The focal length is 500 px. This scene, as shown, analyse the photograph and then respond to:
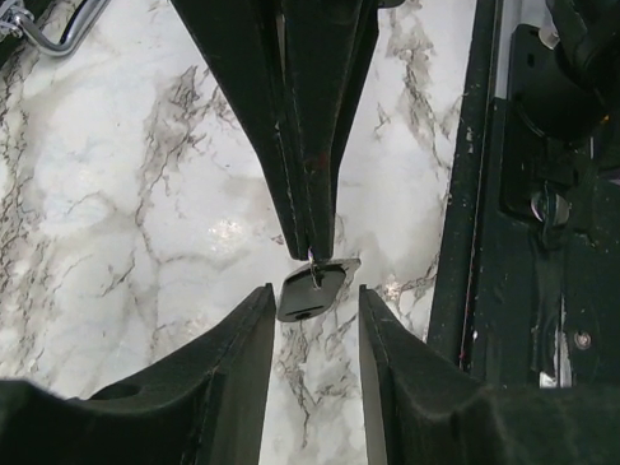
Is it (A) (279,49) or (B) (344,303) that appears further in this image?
(B) (344,303)

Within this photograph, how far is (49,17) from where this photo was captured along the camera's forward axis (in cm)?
37.9

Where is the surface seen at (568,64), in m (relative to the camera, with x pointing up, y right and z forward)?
(0.118, 0.182, 0.340)

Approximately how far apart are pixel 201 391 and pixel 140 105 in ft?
1.049

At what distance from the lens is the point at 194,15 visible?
4.00 inches

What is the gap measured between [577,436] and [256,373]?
3.66 inches

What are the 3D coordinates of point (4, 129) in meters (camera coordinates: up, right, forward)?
(0.067, -0.200, 0.336)

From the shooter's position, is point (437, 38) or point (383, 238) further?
point (437, 38)

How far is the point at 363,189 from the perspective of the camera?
1.156ft

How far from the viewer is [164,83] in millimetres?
369

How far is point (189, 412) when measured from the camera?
6.7cm

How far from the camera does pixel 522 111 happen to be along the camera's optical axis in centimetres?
38.8

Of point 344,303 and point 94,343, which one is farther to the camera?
point 344,303

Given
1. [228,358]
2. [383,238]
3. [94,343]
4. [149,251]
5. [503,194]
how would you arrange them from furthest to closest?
[503,194]
[383,238]
[149,251]
[94,343]
[228,358]

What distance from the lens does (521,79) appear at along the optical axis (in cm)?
41.1

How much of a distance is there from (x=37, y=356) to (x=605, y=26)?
1.209 feet

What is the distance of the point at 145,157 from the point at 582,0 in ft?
0.959

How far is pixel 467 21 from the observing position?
0.443m

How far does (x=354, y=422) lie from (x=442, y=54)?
0.307m

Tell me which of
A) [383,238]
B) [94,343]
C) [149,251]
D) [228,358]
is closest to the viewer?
[228,358]

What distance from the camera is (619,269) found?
1.143 feet

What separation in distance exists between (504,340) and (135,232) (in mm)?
247

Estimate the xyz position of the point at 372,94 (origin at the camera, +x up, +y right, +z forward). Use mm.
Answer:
(108, 49, 390)
